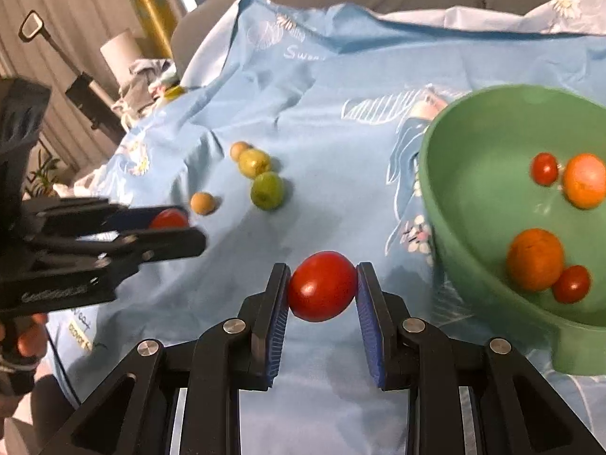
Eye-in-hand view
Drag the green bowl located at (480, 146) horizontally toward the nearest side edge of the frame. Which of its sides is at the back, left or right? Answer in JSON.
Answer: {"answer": "left"}
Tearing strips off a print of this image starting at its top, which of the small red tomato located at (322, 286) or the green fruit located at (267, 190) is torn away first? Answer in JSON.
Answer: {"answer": "the green fruit"}
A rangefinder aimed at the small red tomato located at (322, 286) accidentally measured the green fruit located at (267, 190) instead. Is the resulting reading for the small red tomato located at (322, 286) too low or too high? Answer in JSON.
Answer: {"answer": "too high"}
